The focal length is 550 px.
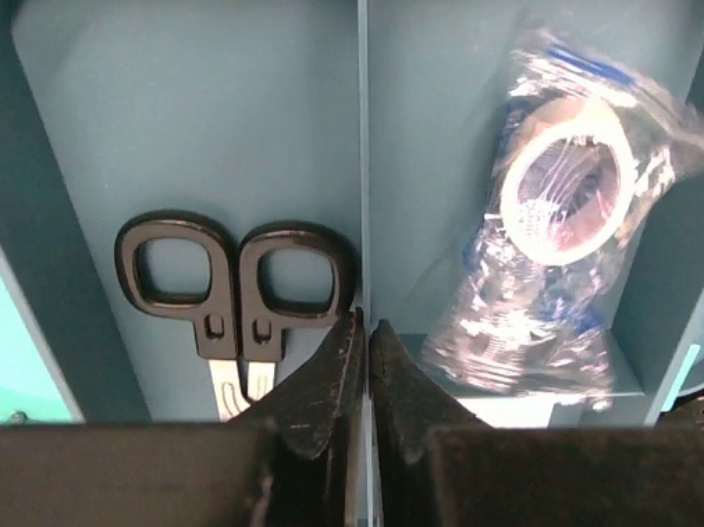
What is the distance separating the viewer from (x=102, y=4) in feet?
0.39

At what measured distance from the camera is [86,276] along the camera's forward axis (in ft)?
0.52

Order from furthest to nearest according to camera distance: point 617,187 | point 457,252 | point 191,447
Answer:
point 457,252, point 617,187, point 191,447

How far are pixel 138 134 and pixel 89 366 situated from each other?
7.4 centimetres

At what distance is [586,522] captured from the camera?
0.098ft

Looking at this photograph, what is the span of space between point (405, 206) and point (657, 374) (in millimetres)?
86

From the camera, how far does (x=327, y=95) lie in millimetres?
129

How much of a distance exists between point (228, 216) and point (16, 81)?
5.7cm

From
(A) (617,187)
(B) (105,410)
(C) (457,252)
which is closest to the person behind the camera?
(A) (617,187)

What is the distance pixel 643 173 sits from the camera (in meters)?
0.13

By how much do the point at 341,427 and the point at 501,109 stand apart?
0.09 m

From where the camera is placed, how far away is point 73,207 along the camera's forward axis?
150mm

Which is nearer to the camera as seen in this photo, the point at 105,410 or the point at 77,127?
the point at 77,127

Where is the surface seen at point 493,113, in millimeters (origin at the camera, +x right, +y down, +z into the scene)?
(34, -36, 129)

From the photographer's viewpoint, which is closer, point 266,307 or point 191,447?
point 191,447

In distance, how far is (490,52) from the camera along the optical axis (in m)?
0.12

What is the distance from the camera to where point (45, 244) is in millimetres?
142

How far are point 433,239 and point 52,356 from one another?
0.354 ft

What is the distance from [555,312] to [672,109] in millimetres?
60

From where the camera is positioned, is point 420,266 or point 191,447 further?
point 420,266

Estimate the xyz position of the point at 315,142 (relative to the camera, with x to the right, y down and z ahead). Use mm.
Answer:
(-9, -30, 136)

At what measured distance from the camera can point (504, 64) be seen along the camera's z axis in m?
0.12

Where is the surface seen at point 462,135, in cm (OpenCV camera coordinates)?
(2.7, -3.1, 13.3)
